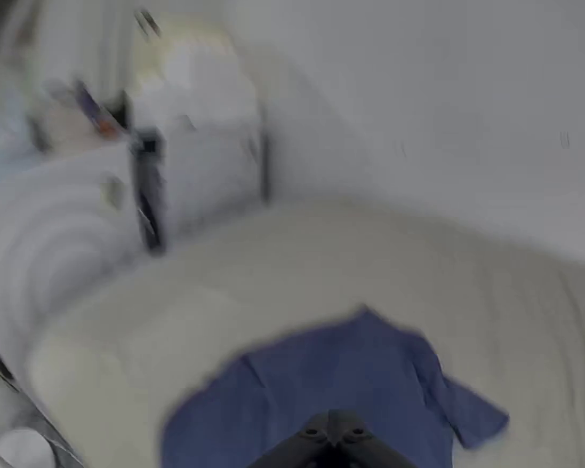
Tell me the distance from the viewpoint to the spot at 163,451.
approximately 300mm
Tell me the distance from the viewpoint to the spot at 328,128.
approximately 1290mm
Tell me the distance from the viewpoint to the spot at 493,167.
approximately 975mm
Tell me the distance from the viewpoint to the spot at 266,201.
approximately 1498mm
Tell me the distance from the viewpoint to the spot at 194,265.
approximately 730mm
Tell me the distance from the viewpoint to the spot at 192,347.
approximately 476mm
